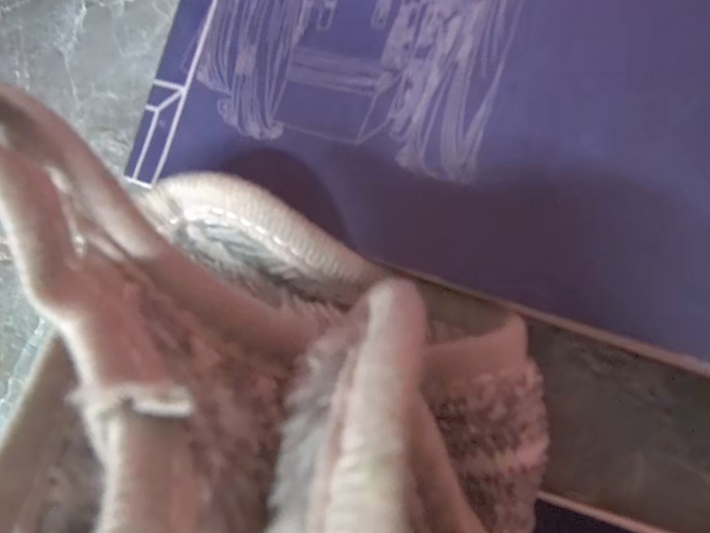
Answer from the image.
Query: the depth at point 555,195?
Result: About 0.094 metres
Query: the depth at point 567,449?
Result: About 0.102 metres
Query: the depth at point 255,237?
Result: About 0.100 metres
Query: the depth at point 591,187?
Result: About 0.091 metres
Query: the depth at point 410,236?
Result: About 0.103 metres
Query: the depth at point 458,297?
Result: About 0.100 metres
